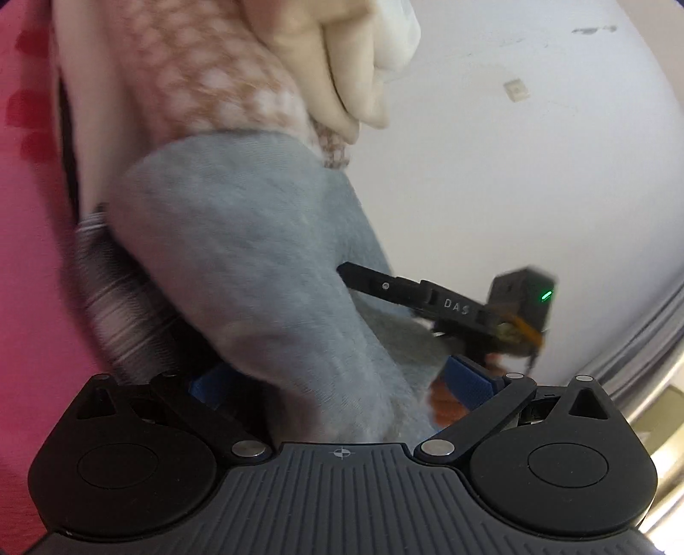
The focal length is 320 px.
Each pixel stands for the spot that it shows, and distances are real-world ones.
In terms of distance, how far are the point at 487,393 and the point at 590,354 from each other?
59.25 inches

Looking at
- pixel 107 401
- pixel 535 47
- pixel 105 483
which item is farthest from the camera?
pixel 535 47

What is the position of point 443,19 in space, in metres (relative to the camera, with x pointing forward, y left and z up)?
(0.908, -0.400, 1.040)

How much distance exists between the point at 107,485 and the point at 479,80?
4.369ft

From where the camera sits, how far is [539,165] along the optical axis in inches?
39.20

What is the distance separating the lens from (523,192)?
1020mm

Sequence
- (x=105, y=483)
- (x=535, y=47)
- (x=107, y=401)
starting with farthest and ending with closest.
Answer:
(x=535, y=47) → (x=107, y=401) → (x=105, y=483)

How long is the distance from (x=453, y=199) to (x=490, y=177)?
0.559 feet

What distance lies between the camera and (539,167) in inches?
39.24

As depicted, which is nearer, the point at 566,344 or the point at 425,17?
the point at 425,17

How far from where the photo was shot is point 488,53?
3.032 feet

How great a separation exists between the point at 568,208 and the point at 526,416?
1.290m

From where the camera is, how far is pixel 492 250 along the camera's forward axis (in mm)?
1067

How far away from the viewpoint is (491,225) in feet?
3.445

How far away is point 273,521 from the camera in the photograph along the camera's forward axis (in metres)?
0.042

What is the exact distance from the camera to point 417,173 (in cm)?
103.4

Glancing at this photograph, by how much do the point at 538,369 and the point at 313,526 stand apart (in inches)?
55.93

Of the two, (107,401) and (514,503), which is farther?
(107,401)

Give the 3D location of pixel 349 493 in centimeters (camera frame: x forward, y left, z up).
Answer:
(5.0, -0.1, -3.9)

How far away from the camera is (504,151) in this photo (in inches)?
39.28

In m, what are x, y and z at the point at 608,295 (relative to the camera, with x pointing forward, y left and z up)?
(1.062, -1.176, -0.062)

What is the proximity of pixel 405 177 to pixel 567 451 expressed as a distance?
107.6 centimetres

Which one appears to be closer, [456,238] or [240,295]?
[240,295]
